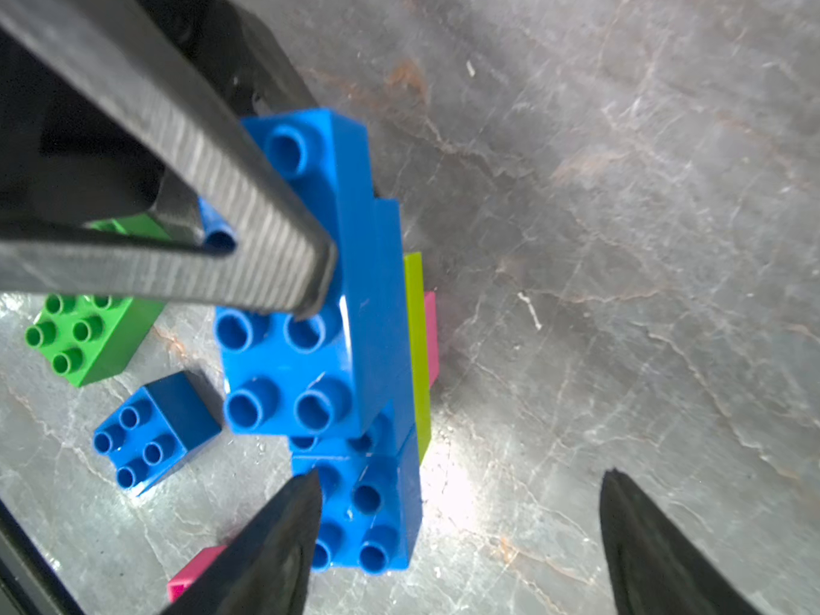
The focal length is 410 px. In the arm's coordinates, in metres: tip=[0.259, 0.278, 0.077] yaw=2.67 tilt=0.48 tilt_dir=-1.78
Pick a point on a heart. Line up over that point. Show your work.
Heart: at (332, 365)
Spot straight below the gripper: (487, 398)
Gap right in the image ≈ -0.026 m
Gap up in the image ≈ 0.031 m
Image right, in the arm's axes = (cos(yaw), sin(yaw)) = (cos(2.67), sin(2.67)) = (-0.891, 0.454)
Image up, in the arm's axes = (-sin(yaw), cos(yaw)) = (-0.454, -0.891)
Move = gap right × image right + gap up × image up = -0.026 × (-0.891, 0.454) + 0.031 × (-0.454, -0.891) = (0.009, -0.039) m
New position = tip + move = (0.259, 0.278) + (0.009, -0.039) = (0.268, 0.239) m
Distance to move = √(0.009² + (-0.039)²) = 0.040 m
Lined up before moving (within 0.02 m)? 0.040 ≥ 0.02, so no
